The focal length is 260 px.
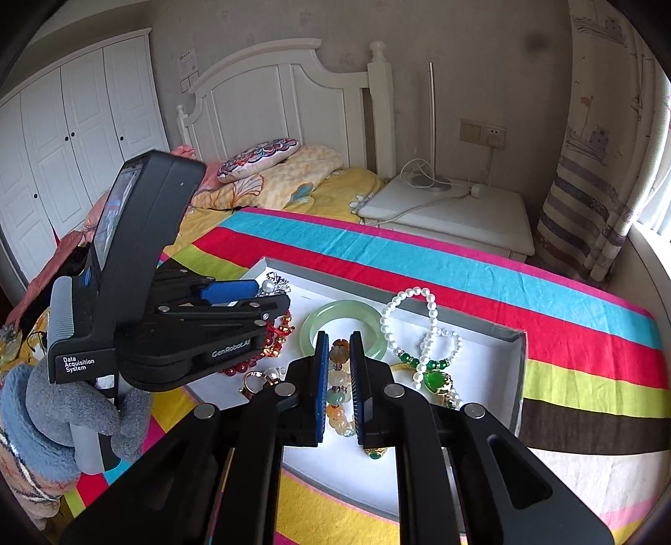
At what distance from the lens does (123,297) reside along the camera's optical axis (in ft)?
0.262

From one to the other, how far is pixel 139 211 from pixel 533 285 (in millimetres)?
370

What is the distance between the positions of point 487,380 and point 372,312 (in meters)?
0.122

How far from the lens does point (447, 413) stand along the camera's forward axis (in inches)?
2.77

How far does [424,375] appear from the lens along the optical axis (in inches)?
7.17

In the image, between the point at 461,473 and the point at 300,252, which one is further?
the point at 300,252

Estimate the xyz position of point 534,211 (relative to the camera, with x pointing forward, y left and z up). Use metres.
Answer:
(0.776, -0.777, 0.257)

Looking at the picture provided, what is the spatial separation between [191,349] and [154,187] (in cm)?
6.9

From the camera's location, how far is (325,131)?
1005 millimetres

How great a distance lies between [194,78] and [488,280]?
1.973 m

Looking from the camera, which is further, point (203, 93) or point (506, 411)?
point (203, 93)

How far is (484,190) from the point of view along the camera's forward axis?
764 mm

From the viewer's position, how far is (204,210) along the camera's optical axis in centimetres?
97.7

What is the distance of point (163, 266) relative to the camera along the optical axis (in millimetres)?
377

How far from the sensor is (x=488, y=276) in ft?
0.910

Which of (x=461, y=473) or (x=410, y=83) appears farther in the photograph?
(x=410, y=83)

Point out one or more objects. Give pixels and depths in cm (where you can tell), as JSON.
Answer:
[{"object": "green pendant", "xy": [434, 382], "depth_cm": 17.5}, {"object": "coloured bead bracelet", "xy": [339, 390]}, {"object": "grey glove", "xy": [84, 403]}]

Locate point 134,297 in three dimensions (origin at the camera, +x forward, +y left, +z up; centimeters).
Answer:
(8.5, 8.6, -0.9)
